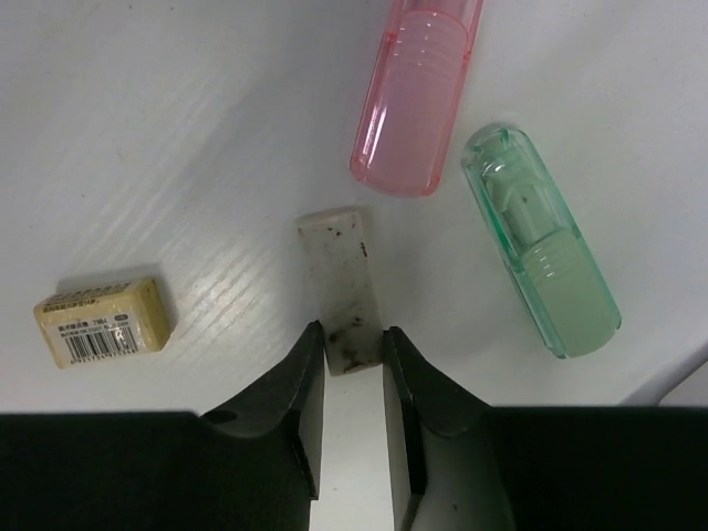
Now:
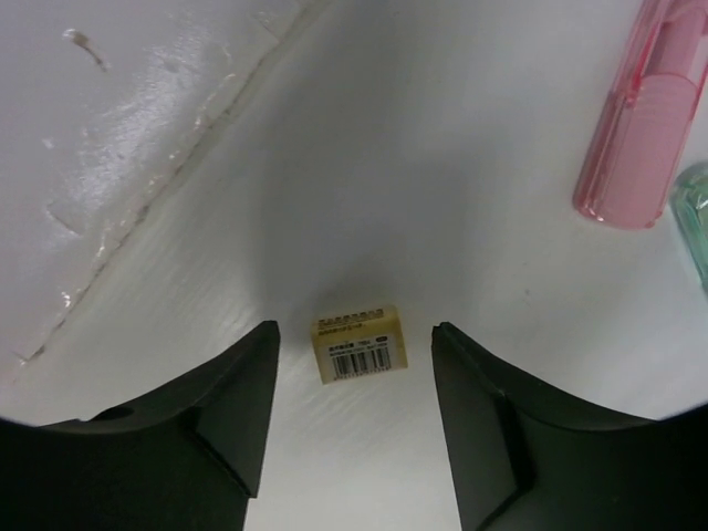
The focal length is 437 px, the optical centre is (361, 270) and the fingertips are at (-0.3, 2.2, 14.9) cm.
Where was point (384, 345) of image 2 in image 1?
[126, 324]
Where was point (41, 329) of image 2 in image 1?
out of view
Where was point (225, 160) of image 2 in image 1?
out of view
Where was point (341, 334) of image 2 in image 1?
[71, 312]
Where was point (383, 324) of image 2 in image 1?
[121, 301]
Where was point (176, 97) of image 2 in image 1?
out of view
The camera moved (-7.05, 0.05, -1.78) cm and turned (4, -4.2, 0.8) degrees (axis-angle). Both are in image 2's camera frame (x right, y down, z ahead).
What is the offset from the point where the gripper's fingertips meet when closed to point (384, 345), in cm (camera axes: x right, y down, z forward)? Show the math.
In image 1: (126, 324)
Lens distortion: small
Without the rotation = (126, 324) rotated by (-4, 4.2, -0.8) degrees = (164, 356)
Disparity in x = 164 − 384 = -220 px
Pixels from centre = 164 − 361 = -197 px
Depth = (focal length × move right − pixels from centre × move ahead) ÷ disparity = (437 × (-7.05) − (-197) × (-1.78)) ÷ (-220) = (-3080.85 − 350.66) ÷ (-220) = -3431.51 ÷ (-220) = 15.6 cm
Right of the camera = (x − centre x) × depth ÷ focal length = (384 − 361) × 15.6 ÷ 437 = 0.8 cm
Down from the camera = (y − centre y) × depth ÷ focal length = (345 − 270) × 15.6 ÷ 437 = 2.7 cm
From the fingertips = (right, down, depth) − fingertips = (0.8, 2.7, 15.6) − (-0.3, 2.2, 14.9) = (1.1, 0.5, 0.7) cm
Between the fingers? yes
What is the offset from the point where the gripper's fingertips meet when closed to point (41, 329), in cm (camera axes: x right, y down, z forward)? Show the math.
In image 1: out of view, so can't triangulate
Depth ≈ 15.5 cm
Right of the camera ≈ -11.5 cm
Down from the camera ≈ 2.1 cm
From the fingertips = (right, down, depth) − fingertips = (-11.5, 2.1, 15.5) − (-0.3, 2.2, 14.9) = (-11.2, -0.1, 0.6) cm
Between the fingers? no
